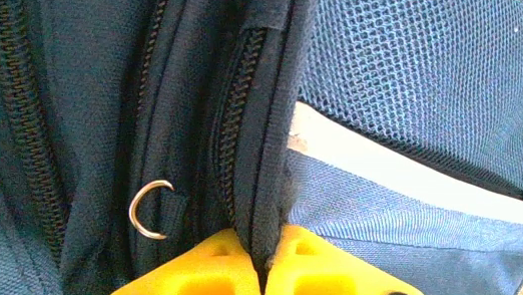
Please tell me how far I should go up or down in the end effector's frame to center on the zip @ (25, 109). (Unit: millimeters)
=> Up by 31 millimeters.
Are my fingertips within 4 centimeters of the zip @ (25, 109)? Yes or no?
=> No.
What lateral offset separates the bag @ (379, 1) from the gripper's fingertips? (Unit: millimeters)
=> Right by 27 millimeters.
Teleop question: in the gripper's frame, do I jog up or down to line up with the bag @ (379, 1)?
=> Up.
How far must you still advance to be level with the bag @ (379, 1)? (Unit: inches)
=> 1.0 inches.
